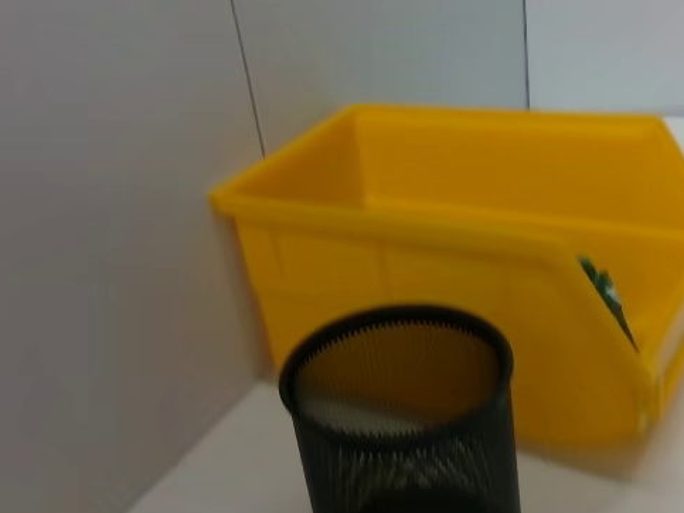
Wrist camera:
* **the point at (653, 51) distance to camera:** 741 mm
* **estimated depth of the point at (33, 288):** 345 mm
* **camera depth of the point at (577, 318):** 347 mm
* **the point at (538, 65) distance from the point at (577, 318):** 492 mm
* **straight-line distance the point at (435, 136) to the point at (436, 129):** 5 mm
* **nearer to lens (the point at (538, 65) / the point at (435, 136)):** the point at (435, 136)
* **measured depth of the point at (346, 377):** 340 mm
